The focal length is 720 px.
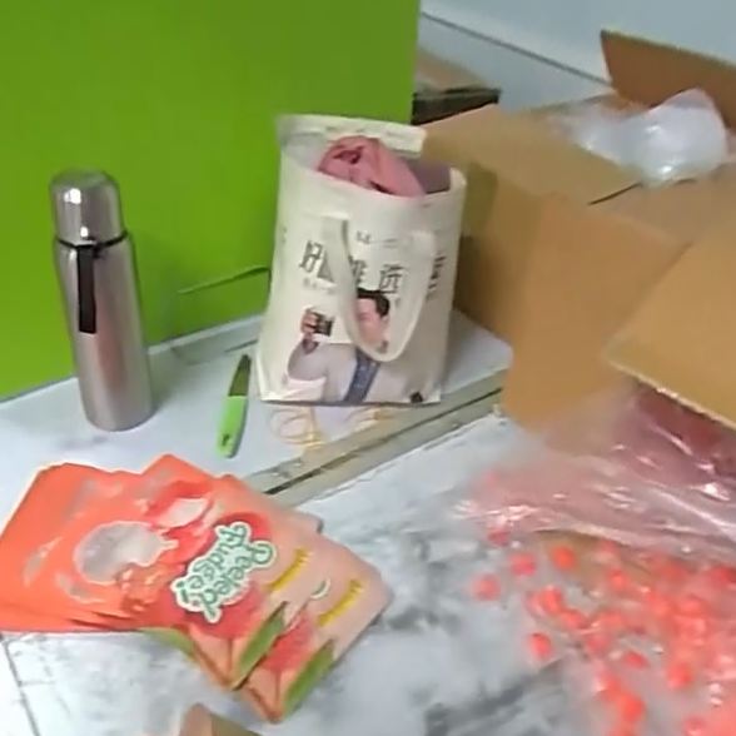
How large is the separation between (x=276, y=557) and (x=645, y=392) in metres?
0.372

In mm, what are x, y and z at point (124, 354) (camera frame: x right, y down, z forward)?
(-262, -14, 777)

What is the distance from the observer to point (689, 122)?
32.78 inches

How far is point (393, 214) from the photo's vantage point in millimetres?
682

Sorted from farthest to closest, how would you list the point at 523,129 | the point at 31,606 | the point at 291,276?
1. the point at 523,129
2. the point at 291,276
3. the point at 31,606

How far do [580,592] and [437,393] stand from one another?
0.942 feet

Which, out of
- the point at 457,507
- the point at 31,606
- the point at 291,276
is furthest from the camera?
the point at 291,276

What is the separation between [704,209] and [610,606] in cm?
42.3

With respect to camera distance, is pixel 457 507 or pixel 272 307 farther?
pixel 272 307

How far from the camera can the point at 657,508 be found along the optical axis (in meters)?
0.595

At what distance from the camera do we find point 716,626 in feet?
2.021

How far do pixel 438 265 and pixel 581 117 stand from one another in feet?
1.211

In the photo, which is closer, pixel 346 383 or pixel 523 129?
pixel 346 383

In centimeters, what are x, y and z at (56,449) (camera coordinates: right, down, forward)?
(-32.3, 8.5, 75.2)

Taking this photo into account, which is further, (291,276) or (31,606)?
(291,276)

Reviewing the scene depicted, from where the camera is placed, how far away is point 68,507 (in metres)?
0.687

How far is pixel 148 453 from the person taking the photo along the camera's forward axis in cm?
76.5

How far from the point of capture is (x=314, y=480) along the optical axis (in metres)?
0.759

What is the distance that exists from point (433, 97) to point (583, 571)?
72.9cm

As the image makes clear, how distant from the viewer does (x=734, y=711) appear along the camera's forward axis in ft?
1.834

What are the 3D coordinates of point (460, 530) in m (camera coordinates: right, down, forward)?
(0.090, 0.158, 0.704)

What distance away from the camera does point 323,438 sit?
807 millimetres

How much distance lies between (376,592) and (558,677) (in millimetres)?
169
